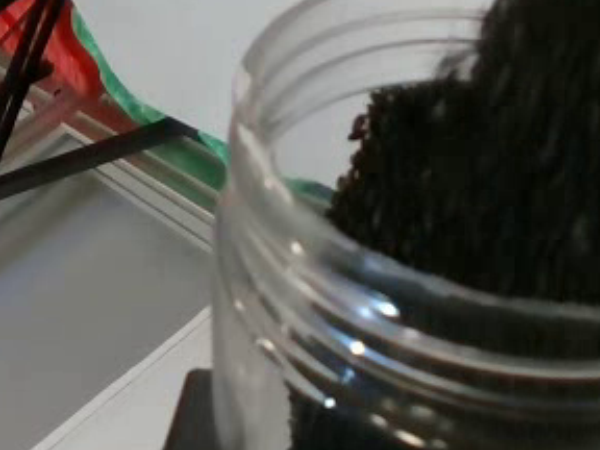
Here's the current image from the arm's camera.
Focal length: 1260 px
the spot at pixel (198,242) observed depth (cm): 99.5
the spot at pixel (165,296) compared to the spot at pixel (192,36), nearer: spot at pixel (192,36)
more distant of the spot at pixel (90,238) / the spot at pixel (34,415): spot at pixel (90,238)
the spot at pixel (67,307) depth (from camera) (cm): 104.3
the spot at pixel (67,307) to the spot at pixel (34,415) straight line (cm): 12.0
the spot at pixel (90,238) to the spot at pixel (198,242) dist (cm): 15.4
